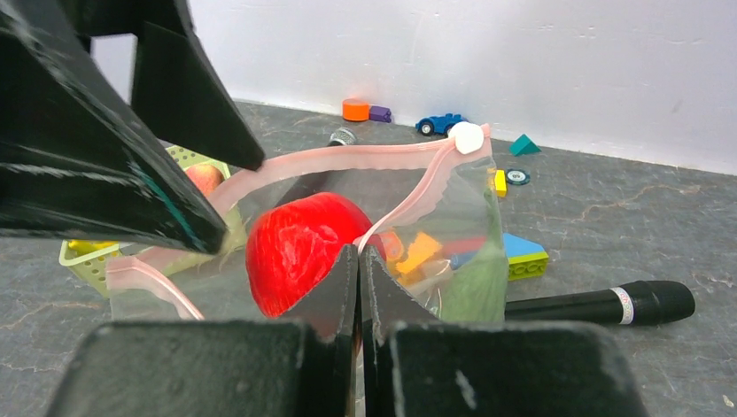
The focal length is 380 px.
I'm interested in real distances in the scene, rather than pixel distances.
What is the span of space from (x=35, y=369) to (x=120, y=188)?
1.487ft

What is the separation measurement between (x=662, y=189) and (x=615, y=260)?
0.572ft

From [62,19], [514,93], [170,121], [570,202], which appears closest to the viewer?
[62,19]

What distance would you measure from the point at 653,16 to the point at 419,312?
0.632 meters

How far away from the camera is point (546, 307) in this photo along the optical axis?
1.287 ft

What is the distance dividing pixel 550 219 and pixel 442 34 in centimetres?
35.4

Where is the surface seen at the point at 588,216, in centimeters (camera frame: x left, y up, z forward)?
(-30.2, -1.1, 52.5)

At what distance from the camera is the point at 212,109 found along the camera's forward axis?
208 millimetres

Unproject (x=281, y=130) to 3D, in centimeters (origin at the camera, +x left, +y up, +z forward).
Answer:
(17.9, 15.9, 78.1)

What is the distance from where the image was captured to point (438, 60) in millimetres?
677

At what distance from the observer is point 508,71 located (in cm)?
63.6

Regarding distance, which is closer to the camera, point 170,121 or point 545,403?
point 545,403

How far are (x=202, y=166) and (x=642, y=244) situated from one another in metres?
0.611

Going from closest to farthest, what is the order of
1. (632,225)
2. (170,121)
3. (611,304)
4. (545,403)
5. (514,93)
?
1. (545,403)
2. (170,121)
3. (611,304)
4. (632,225)
5. (514,93)

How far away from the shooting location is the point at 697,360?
0.369 m

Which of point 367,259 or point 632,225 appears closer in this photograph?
point 367,259

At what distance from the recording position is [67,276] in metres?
0.524

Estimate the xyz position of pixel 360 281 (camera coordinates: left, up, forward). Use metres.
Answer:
(0.002, -0.021, 0.107)

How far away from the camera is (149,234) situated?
13.7 cm

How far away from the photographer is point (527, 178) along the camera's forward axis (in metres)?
0.592

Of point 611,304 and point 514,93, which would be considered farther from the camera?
point 514,93

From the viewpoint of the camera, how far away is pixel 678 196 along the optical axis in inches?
21.18

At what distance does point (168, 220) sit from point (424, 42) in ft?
2.069
